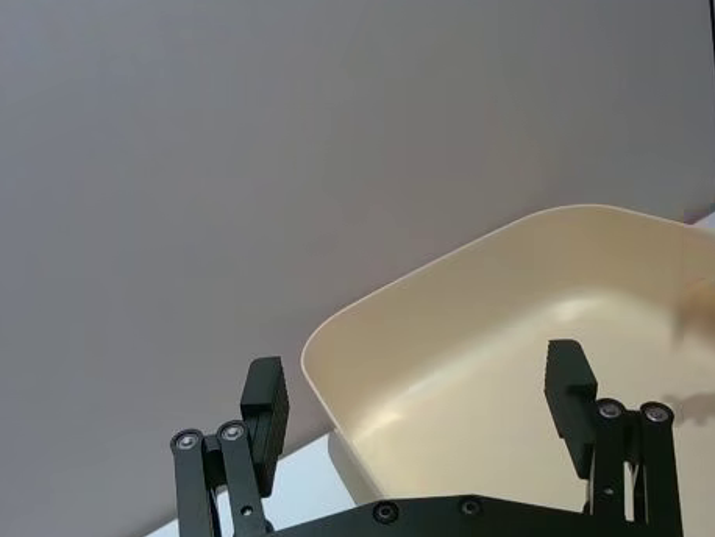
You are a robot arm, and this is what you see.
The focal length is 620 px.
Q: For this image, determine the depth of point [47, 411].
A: Roughly 33.1 cm.
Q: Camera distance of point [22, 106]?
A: Roughly 28.5 cm.
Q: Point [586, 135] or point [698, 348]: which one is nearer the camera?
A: Point [698, 348].
